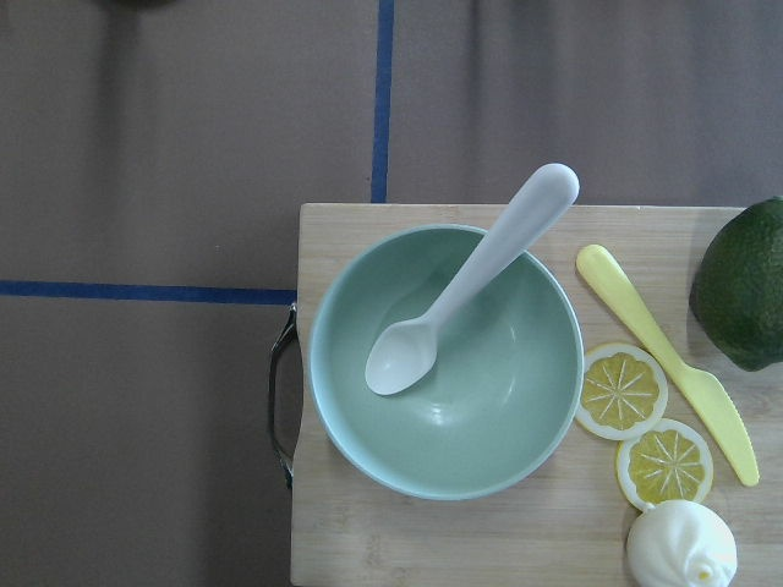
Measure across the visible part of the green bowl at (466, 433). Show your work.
Actual size ≈ 13.6 cm
Edge pixels: (445, 225), (445, 499)
Size in pixels = 499 - 225 = 274 px
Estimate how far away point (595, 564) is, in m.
0.349
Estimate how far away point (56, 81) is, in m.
0.383
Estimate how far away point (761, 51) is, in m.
0.363
